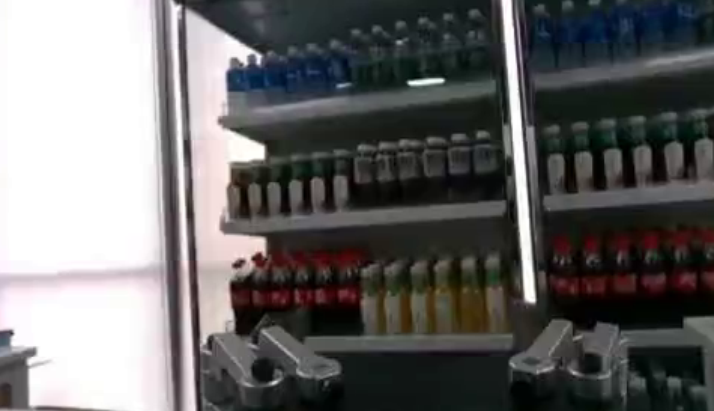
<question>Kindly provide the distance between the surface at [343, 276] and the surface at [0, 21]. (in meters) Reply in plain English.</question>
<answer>Roughly 2.62 m.</answer>
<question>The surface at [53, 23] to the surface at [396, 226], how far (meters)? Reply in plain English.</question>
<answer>Approximately 2.22 m.</answer>
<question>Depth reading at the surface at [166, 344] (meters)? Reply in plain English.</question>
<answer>The surface at [166, 344] sits about 2.43 m away.</answer>
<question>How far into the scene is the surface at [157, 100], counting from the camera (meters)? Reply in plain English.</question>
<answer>That's 2.47 m.</answer>
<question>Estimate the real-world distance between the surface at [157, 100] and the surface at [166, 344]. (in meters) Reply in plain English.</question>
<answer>1.16 m</answer>
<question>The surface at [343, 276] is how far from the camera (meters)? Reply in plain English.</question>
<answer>Around 1.49 m.</answer>
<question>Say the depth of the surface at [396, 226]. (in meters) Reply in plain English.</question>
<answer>1.77 m or so.</answer>
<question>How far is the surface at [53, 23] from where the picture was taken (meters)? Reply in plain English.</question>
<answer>It's 2.72 m away.</answer>
